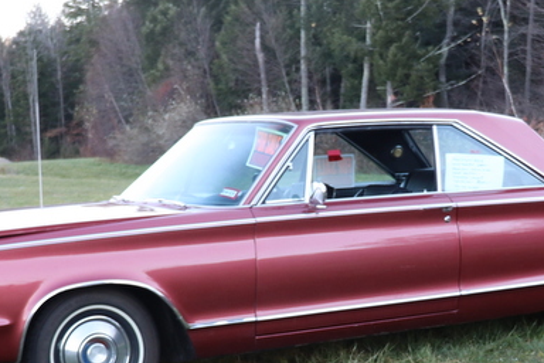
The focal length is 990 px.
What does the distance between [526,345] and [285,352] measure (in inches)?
57.8

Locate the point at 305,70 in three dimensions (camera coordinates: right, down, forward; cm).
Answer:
(144, -479, 4267)

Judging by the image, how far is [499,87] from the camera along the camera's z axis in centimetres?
4290

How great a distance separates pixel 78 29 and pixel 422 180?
234ft

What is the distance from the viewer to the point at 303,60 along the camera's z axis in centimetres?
4273

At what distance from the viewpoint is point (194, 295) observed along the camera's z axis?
198 inches

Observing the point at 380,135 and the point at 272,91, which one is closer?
the point at 380,135

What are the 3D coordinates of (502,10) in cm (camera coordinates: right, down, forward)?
(937, -695, 3997)

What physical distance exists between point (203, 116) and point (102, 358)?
38.7 m

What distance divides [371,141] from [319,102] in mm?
35345

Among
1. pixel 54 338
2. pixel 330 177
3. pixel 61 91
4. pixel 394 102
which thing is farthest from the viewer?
pixel 61 91

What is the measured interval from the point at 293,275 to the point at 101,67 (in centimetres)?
5858

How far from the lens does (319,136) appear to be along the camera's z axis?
5773 mm

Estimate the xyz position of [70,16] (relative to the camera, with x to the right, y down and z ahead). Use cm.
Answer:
(-1526, -1250, 7572)

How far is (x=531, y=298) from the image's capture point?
591 cm

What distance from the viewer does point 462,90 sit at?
4229cm

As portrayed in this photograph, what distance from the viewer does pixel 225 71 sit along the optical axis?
46.6 m

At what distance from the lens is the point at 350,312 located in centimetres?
536

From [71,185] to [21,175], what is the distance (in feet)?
23.0

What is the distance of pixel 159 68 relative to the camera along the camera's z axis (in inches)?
2088

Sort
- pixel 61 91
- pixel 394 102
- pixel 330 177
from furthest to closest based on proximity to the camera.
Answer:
pixel 61 91
pixel 394 102
pixel 330 177

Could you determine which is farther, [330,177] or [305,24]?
[305,24]

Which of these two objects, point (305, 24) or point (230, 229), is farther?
point (305, 24)
